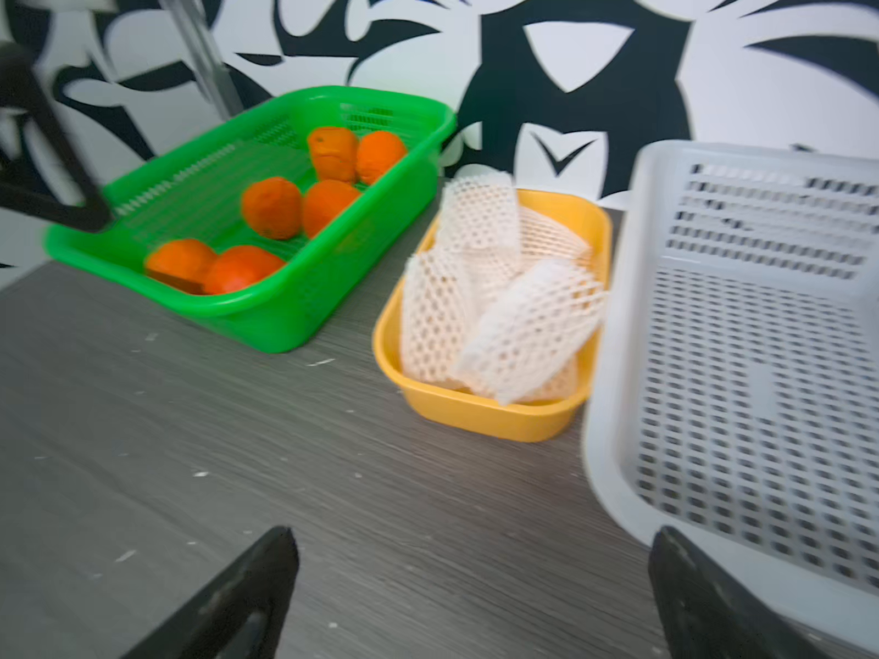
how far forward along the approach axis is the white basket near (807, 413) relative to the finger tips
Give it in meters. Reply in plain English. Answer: About 0.165 m, forward only.
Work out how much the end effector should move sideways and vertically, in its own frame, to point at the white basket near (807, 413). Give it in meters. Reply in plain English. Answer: It's 0.249 m to the right and 0.088 m down in the gripper's frame.
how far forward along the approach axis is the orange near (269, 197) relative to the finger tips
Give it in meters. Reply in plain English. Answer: About 0.365 m, forward only.
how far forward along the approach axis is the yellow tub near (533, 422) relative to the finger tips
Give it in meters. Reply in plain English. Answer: About 0.124 m, forward only.
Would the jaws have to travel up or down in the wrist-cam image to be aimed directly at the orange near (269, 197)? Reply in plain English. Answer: Up, toward the orange near (269, 197).
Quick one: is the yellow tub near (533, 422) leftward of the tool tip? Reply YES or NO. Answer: NO.
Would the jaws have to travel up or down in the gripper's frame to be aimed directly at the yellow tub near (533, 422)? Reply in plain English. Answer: For pointing at the yellow tub near (533, 422), the required vertical shift in gripper coordinates is down.
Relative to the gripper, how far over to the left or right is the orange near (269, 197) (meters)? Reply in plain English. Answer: 0.236 m to the left, more or less.
